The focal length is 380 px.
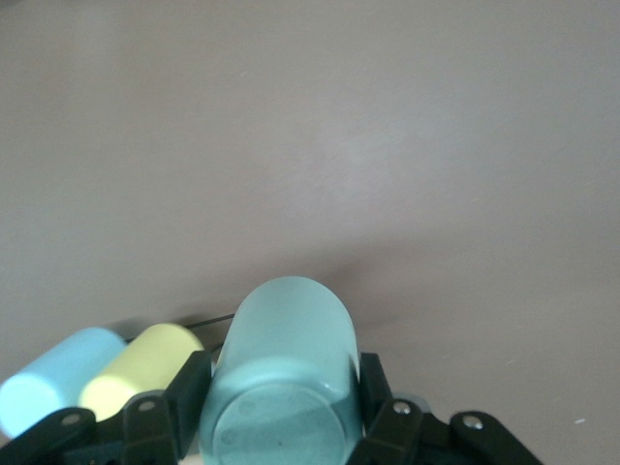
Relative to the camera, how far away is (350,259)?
0.420 meters

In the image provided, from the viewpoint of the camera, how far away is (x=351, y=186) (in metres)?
0.413

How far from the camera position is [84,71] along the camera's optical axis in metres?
0.431

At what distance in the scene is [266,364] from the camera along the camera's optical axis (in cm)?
12.5

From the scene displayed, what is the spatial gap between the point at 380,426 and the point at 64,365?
32.3 cm

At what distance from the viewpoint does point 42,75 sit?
0.436m

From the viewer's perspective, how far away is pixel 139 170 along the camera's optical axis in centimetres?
43.5

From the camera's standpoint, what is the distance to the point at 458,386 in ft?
1.382

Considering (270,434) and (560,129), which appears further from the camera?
(560,129)

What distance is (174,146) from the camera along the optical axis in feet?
1.406

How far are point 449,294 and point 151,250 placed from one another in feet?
1.137

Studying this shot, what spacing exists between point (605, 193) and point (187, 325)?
1.589 ft

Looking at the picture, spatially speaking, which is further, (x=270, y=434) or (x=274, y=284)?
(x=274, y=284)

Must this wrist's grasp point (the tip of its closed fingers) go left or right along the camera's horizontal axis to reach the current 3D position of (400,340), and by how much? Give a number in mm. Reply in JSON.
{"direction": "right", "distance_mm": 110}

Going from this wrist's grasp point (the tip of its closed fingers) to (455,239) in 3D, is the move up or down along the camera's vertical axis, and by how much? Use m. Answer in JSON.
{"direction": "up", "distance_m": 0.053}

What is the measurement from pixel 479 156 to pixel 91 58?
45.1 centimetres

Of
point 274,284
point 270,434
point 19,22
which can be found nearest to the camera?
point 270,434

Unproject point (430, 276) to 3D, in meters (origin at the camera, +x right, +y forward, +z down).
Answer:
(0.130, 0.413, 0.047)

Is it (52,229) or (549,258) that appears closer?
(549,258)

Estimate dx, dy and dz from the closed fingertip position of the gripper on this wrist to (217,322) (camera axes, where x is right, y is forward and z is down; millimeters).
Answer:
(-101, 277, 44)

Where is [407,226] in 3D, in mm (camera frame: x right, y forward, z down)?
(104, 411, -9)

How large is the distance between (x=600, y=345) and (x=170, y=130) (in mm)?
533

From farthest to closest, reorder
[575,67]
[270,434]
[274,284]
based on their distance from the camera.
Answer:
[575,67], [274,284], [270,434]

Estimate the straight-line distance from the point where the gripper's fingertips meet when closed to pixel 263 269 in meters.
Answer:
0.271

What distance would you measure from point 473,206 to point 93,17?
1.566ft

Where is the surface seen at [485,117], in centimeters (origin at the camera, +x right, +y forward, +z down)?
(18.3, 39.4, -12.3)

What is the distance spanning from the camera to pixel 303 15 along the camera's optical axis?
0.403 meters
